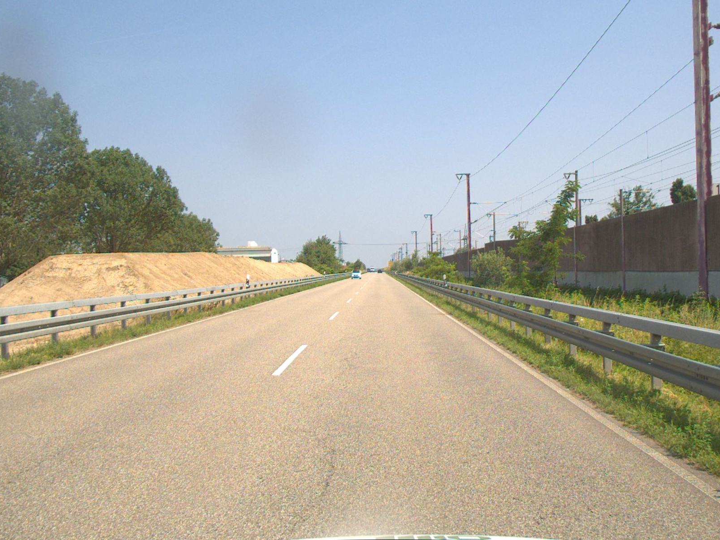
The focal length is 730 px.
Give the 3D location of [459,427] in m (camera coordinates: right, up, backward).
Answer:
(0.98, -1.48, -7.15)

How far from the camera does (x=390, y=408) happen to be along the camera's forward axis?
8.15m

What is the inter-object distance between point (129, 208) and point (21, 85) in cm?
2379

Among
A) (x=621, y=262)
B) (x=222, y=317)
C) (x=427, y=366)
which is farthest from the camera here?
(x=621, y=262)

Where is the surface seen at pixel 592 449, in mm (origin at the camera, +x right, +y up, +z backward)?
(2005, -1481, -6190)

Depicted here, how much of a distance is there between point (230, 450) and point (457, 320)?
16.5m

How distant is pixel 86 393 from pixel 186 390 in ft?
3.96

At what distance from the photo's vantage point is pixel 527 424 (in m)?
7.30

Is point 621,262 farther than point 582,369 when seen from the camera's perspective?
Yes

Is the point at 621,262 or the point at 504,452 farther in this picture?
the point at 621,262

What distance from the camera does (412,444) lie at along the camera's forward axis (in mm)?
6453

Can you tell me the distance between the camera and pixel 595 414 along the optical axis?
7.77 meters

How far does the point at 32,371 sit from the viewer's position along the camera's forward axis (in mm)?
11315

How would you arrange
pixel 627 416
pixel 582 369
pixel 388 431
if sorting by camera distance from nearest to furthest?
1. pixel 388 431
2. pixel 627 416
3. pixel 582 369

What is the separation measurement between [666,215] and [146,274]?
849 inches

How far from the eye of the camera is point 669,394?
861 centimetres

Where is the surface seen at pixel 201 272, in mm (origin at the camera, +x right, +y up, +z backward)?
(-8963, -111, -41609)

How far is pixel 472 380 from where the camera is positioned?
1007 centimetres

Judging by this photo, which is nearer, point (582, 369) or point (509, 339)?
point (582, 369)

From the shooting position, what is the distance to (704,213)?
22.3 m

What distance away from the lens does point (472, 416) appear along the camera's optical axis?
7.59m

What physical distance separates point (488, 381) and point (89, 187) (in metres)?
35.9

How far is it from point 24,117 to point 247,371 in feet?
100
